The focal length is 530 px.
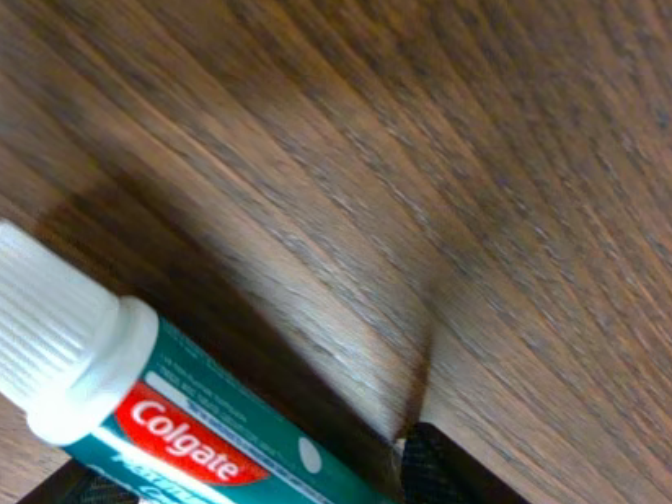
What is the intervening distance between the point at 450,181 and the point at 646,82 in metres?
0.03

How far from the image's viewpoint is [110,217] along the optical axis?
73 mm

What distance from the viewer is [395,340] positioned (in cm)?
9.2

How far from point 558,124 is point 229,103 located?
1.80 inches

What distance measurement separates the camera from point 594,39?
7.3cm

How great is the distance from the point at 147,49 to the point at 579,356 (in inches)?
3.47

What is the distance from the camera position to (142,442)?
6.3 cm

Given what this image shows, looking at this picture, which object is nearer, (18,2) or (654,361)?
(18,2)

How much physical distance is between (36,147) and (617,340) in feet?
0.33

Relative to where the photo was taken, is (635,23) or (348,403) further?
(348,403)

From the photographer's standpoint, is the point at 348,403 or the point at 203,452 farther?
the point at 348,403

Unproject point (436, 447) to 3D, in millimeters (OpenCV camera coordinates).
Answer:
(15, 30, 83)

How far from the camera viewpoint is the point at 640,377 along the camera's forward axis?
10.5cm

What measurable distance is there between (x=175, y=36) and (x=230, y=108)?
11mm

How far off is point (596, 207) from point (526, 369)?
0.03 metres

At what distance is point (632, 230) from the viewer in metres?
0.09

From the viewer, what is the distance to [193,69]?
6.6cm

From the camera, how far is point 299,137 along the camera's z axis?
73 millimetres

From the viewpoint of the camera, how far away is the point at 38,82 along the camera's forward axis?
0.207ft

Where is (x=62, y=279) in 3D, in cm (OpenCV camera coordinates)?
(-3.4, 0.3, 6.3)

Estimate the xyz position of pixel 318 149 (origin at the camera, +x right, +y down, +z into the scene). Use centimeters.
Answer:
(-0.3, -1.4, 7.4)

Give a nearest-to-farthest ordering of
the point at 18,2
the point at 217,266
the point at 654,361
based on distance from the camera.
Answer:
the point at 18,2 → the point at 217,266 → the point at 654,361

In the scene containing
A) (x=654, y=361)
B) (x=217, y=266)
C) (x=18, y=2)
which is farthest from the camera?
(x=654, y=361)
